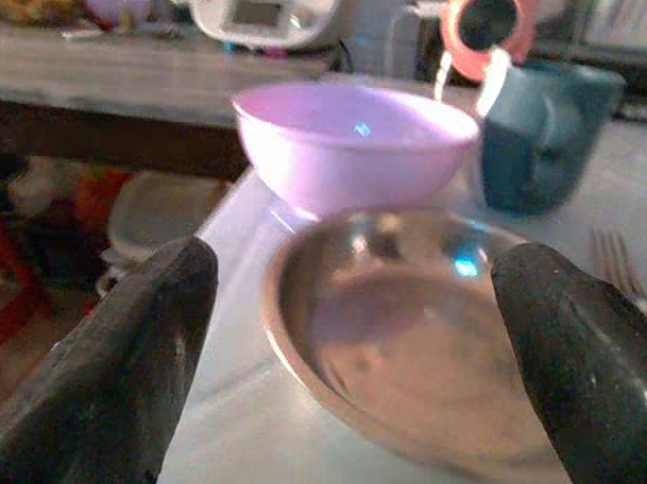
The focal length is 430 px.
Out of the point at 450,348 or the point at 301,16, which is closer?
the point at 450,348

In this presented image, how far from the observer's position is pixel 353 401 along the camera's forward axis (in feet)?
0.51

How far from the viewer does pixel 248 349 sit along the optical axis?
0.17 metres

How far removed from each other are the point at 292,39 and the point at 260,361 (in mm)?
689

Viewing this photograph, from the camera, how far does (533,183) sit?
0.26 m

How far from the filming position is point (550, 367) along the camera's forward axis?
7.6 cm

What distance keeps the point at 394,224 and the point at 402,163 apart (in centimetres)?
3.1

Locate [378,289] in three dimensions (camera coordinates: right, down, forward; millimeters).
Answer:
(26, 23, 208)

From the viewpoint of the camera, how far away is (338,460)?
129 mm

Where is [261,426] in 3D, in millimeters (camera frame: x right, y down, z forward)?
(-20, 59, 138)

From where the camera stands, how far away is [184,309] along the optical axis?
77 mm

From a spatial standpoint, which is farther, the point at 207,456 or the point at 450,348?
the point at 450,348

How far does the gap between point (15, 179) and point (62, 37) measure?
0.45 meters

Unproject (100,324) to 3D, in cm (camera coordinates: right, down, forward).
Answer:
(-3.3, 1.2, 6.3)

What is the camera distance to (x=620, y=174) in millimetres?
400

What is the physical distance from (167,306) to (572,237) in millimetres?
285

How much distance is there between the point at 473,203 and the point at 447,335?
142mm

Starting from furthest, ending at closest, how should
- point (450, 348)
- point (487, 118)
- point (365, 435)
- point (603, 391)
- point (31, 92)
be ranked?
point (31, 92), point (487, 118), point (450, 348), point (365, 435), point (603, 391)

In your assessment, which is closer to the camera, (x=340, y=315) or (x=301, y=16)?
(x=340, y=315)

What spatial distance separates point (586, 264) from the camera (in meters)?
0.25

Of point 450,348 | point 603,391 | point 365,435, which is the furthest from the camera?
point 450,348

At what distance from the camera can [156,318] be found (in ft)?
0.22

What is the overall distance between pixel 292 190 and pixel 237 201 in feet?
0.14
